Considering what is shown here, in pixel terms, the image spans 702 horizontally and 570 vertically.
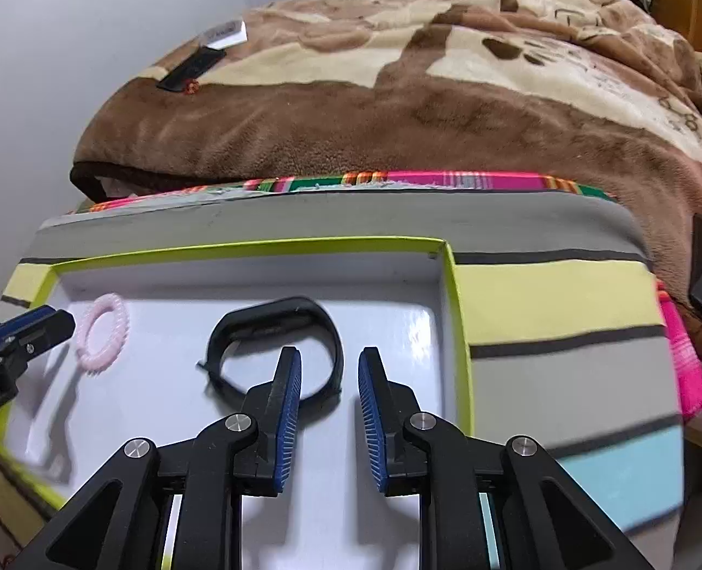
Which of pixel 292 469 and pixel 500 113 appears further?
pixel 500 113

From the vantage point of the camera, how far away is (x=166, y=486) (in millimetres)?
60

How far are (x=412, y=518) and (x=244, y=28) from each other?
2.950 feet

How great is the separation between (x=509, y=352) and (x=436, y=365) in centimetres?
3.7

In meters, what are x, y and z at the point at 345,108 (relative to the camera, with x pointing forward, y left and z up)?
(0.374, 0.004, 0.218)

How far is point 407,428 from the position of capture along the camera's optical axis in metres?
0.077

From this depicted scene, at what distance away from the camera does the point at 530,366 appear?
137 millimetres

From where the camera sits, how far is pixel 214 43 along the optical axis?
0.589 meters

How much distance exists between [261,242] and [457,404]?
11.3cm

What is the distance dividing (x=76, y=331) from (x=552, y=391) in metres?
0.298

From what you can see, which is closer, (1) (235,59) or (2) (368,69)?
(2) (368,69)

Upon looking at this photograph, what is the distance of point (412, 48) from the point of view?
48.1 cm

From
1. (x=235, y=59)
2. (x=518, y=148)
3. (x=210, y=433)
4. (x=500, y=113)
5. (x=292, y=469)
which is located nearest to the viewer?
(x=210, y=433)

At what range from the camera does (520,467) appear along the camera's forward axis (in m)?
0.061

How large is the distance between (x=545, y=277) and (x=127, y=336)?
9.71 inches

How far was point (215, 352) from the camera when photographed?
0.481 ft

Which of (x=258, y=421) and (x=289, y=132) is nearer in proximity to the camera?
(x=258, y=421)

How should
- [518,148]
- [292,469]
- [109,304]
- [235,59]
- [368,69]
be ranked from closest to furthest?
[292,469], [109,304], [518,148], [368,69], [235,59]

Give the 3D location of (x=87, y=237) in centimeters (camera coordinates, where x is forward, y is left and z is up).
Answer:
(23.8, 24.3, 4.2)

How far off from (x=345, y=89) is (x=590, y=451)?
0.479 metres

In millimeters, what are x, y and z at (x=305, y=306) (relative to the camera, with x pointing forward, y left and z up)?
(151, 21, -10)

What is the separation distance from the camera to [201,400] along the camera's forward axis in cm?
14.8

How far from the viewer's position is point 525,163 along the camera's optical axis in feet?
1.010
